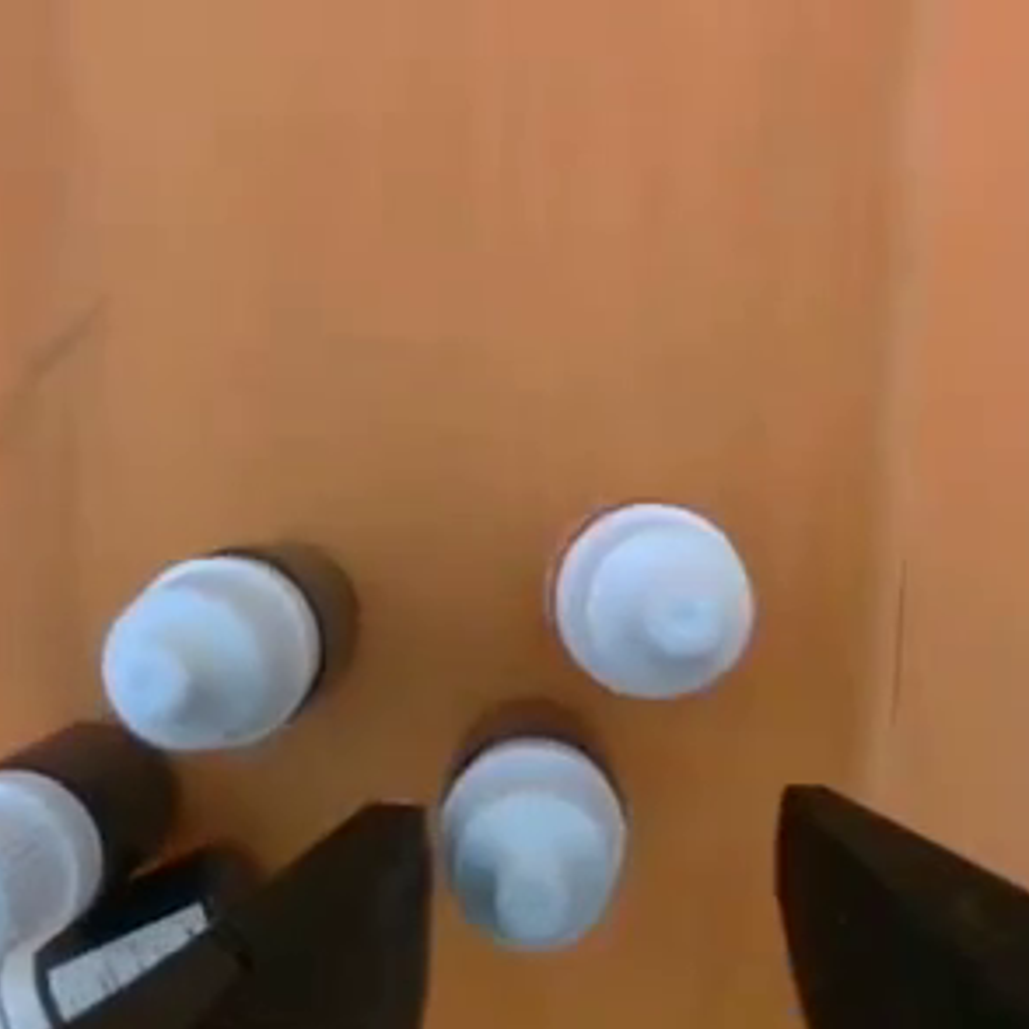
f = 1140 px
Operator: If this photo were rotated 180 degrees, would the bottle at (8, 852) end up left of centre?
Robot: no
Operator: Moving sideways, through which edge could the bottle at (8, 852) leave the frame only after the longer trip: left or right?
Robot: right
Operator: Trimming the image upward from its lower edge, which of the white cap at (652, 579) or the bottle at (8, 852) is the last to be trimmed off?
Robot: the white cap
